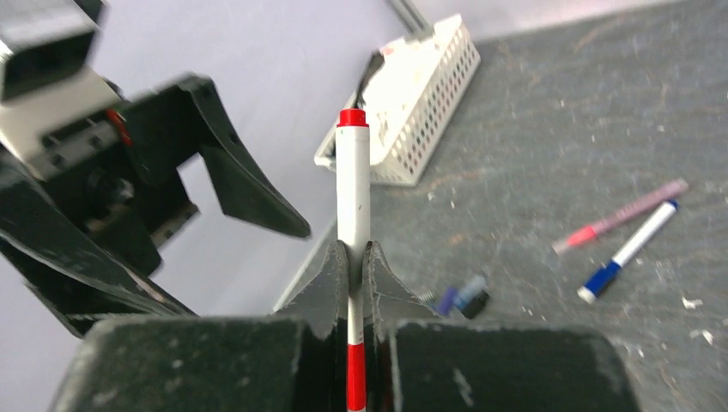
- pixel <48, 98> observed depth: 0.181 m.
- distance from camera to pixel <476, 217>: 0.461 m.
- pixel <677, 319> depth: 0.275 m.
